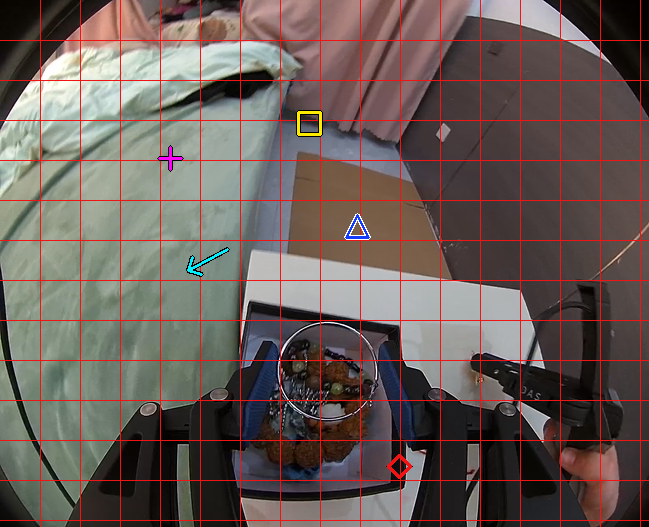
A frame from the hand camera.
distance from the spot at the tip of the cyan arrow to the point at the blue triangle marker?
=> 82.2 centimetres
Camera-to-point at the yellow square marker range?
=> 136.2 centimetres
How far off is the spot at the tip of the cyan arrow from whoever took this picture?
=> 20.3 centimetres
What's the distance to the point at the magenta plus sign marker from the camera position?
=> 27.2 centimetres
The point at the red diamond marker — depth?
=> 11.8 centimetres
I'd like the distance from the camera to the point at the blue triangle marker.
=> 96.0 centimetres
